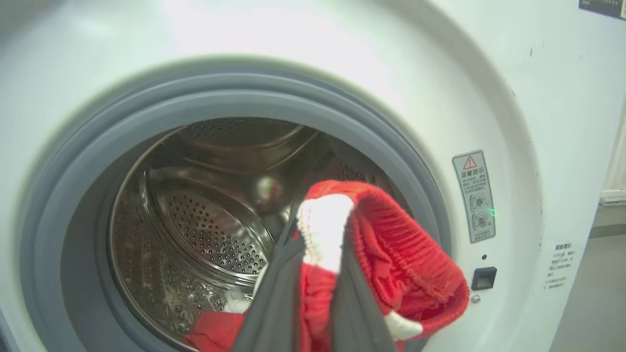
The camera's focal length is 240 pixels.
So how far away from us is the grey gasket at pixel [73, 171] in this picture? Tell me briefly. Looks like 13.0 centimetres.
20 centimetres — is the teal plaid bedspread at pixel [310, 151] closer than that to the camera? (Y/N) I'd need a view that shows the teal plaid bedspread, and this one doesn't.
